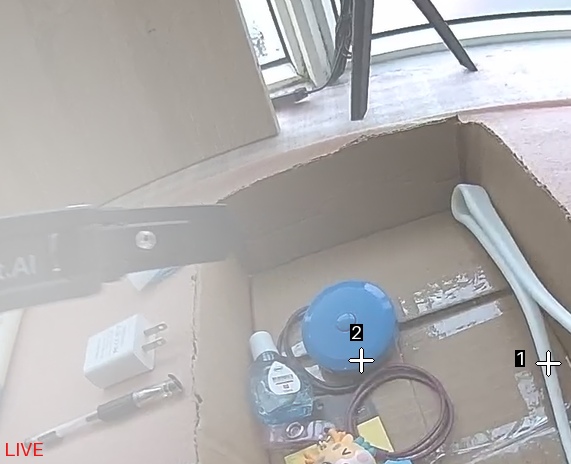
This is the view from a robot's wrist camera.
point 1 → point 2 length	84 millimetres.
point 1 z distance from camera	168 millimetres.
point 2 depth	206 millimetres.
